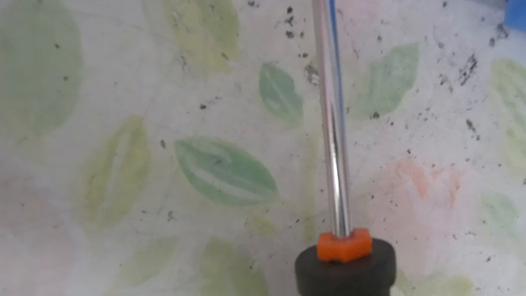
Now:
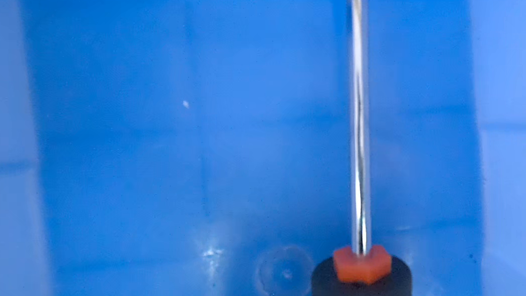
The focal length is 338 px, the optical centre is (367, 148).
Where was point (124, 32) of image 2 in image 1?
out of view
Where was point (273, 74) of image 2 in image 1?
out of view
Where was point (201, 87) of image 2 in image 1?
out of view
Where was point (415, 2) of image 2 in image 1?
out of view
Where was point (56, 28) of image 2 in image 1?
out of view
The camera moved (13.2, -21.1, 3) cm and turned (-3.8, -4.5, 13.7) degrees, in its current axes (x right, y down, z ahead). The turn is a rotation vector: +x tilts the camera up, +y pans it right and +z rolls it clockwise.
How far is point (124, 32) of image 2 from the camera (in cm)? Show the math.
Same point in image 1: out of view, so can't triangulate
Depth by eye ≈ 9.1 cm
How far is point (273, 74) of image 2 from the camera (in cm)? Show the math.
Same point in image 1: out of view, so can't triangulate
Depth by eye ≈ 9.7 cm
